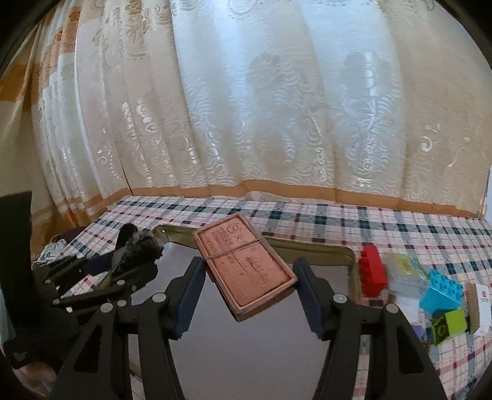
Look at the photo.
Q1. For the red block at [370, 272], the stationary target, which direction must the reddish-brown embossed box at [244, 266] be moved horizontally in the image?
A1. right

Q2. To reach the red block at [370, 272], which is stationary, would the reddish-brown embossed box at [244, 266] move closer to the camera or farther from the camera?
A2. farther

Q3. Is the reddish-brown embossed box at [244, 266] too wide for a parallel gripper with a 1 in stroke? Write 1 for yes and 0 for no.
A3. 1

